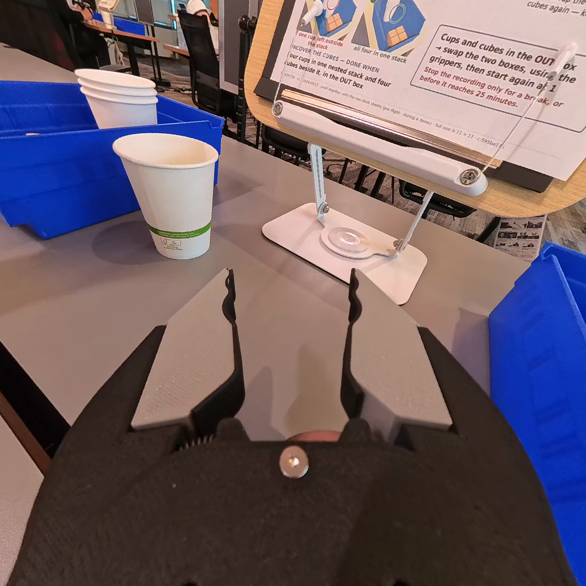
In this photo, of the spot at (515, 128) and the spot at (230, 403), the one closer to the camera is the spot at (230, 403).
In this photo, of the spot at (137, 381) and the spot at (254, 182), the one closer to the camera is the spot at (137, 381).
The distance from the camera to the spot at (496, 344) is 10 inches.
The depth of the spot at (182, 86) is 196 inches.
The vector from the spot at (230, 403) to the spot at (496, 344) has a length of 12 inches.
From the spot at (182, 86) to the spot at (492, 584) it is 271 inches.
